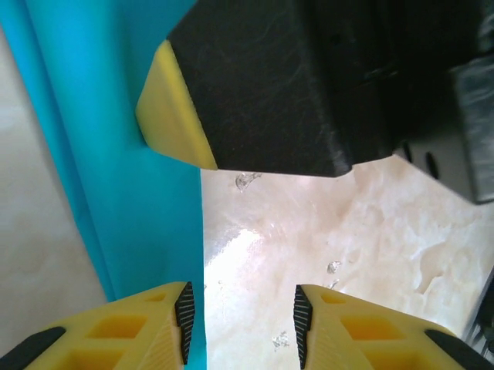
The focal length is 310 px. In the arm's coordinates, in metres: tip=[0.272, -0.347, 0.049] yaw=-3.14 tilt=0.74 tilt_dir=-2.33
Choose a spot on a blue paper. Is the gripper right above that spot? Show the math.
Blue paper: pixel (82, 53)
Going straight down, the gripper lands at: (198, 275)
Offset right in the picture ≈ -0.045 m
Offset up in the picture ≈ 0.079 m
Picture right, in the arm's axes = (cos(yaw), sin(yaw)) = (cos(-3.14), sin(-3.14)) = (-1.000, -0.002)
Picture up, in the arm's axes = (-sin(yaw), cos(yaw)) = (0.002, -1.000)
Move = offset right * picture right + offset up * picture up = -0.045 * (-1.000, -0.002) + 0.079 * (0.002, -1.000) = (0.045, -0.079) m
Goal = tip + move = (0.272, -0.347) + (0.045, -0.079) = (0.317, -0.426) m
Length of the move = sqrt(0.045^2 + (-0.079)^2) = 0.091 m
Lined up (within 0.02 m)? 0.091 >= 0.02, so no
